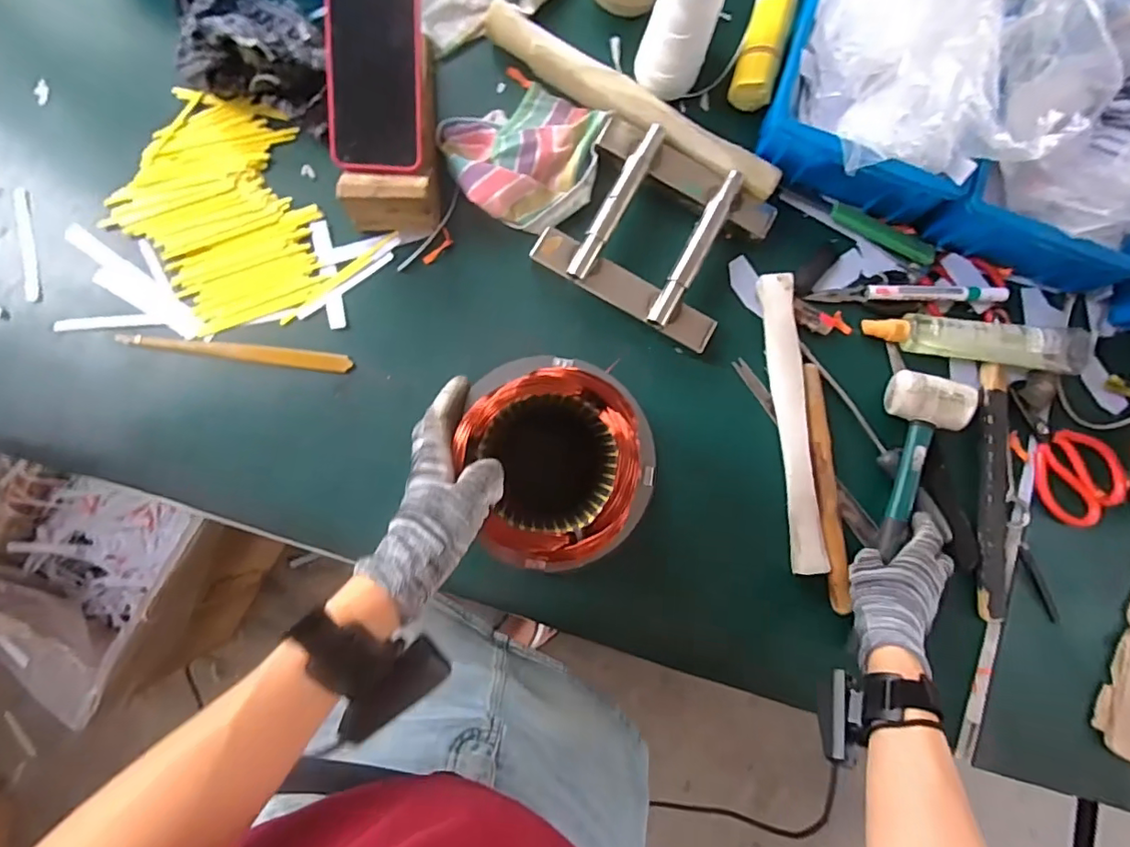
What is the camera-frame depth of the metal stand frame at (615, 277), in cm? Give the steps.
Opposite edges: (540, 235), (712, 336)
Actual span parallel to the image plane ≈ 20.3 cm
Span in pixels = √((712 − 540)² + (336 − 235)²) = 199 px
Focal length ≈ 550 px
Depth = focal length × actual span / span in pixels = 550 × 20.3 / 199 = 56.1 cm
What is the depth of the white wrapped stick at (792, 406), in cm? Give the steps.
Opposite edges: (771, 273), (811, 575)
Actual span parallel to the image plane ≈ 31.0 cm
Span in pixels = √((811 − 771)² + (575 − 273)²) = 305 px
Depth = focal length × actual span / span in pixels = 550 × 31.0 / 305 = 55.9 cm
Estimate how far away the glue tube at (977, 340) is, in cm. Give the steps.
Opposite edges: (861, 333), (1090, 353)
Actual span parallel to the image plane ≈ 24.0 cm
Span in pixels = √((1090 − 861)² + (353 − 333)²) = 230 px
Depth = focal length × actual span / span in pixels = 550 × 24.0 / 230 = 57.4 cm
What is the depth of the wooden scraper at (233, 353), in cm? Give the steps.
Opposite edges: (115, 338), (353, 365)
Actual span parallel to the image plane ≈ 23.1 cm
Span in pixels = √((353 − 115)² + (365 − 338)²) = 240 px
Depth = focal length × actual span / span in pixels = 550 × 23.1 / 240 = 52.9 cm
